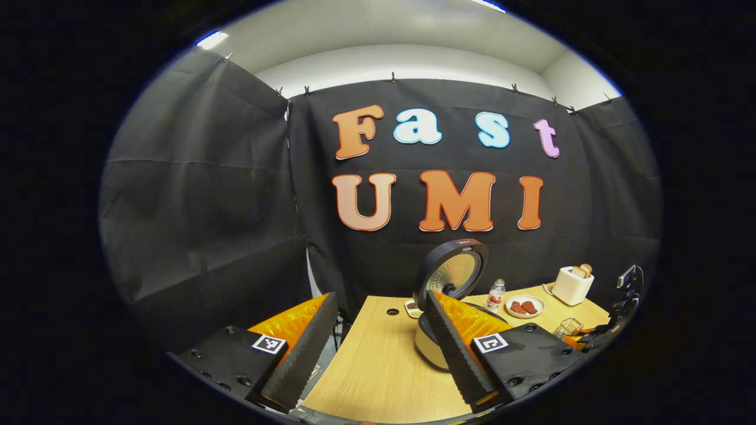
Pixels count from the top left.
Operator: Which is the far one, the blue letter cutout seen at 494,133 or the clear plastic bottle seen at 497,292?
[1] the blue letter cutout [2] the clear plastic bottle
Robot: 1
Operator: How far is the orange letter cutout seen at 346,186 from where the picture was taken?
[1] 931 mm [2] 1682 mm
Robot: 1
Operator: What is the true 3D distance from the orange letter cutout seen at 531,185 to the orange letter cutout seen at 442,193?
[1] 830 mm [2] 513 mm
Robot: 2
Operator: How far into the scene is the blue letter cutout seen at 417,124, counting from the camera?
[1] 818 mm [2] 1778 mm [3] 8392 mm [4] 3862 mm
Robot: 1
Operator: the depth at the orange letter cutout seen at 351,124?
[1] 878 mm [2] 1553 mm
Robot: 1
